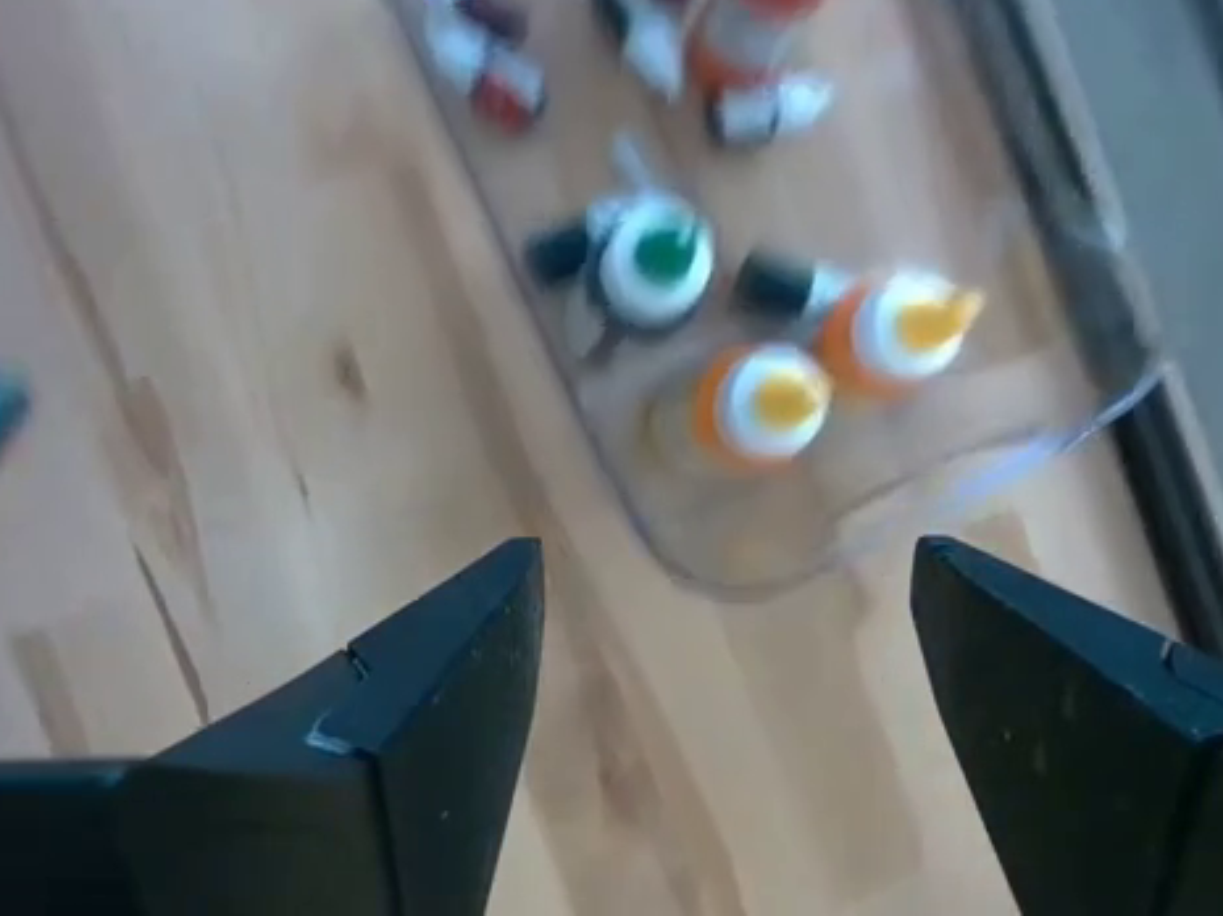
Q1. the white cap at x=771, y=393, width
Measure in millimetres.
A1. about 27 mm

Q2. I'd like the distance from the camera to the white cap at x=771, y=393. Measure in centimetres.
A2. about 21.9 cm

